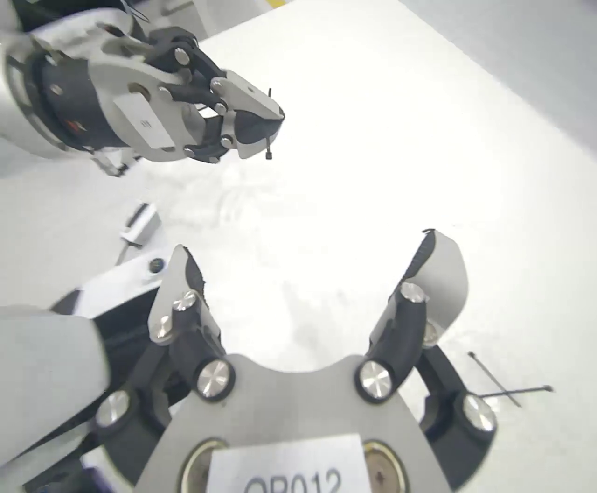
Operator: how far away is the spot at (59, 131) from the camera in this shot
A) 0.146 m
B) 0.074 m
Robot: A
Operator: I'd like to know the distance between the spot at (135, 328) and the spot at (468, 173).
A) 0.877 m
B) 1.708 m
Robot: A
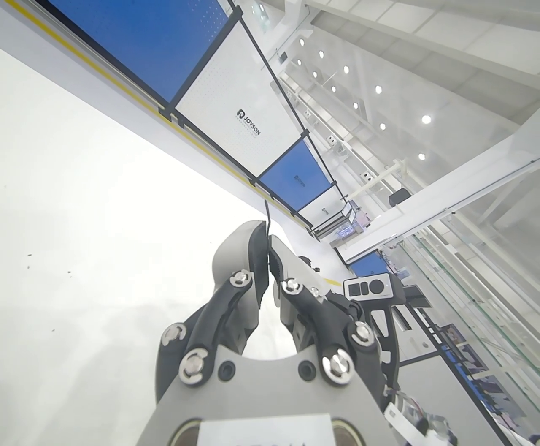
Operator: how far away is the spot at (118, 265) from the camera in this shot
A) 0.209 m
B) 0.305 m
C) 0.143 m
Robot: A
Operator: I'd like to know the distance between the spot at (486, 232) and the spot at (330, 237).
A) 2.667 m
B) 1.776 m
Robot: A
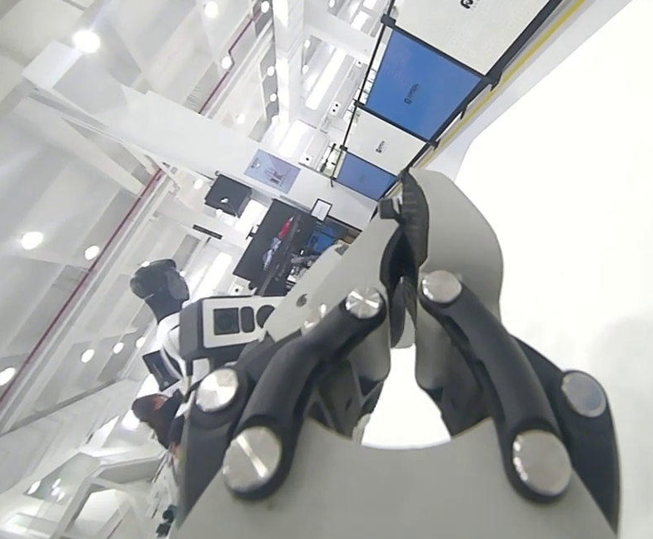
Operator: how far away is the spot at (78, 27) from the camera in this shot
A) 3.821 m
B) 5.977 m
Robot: A
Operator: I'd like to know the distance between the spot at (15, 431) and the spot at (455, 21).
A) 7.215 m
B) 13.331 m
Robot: A
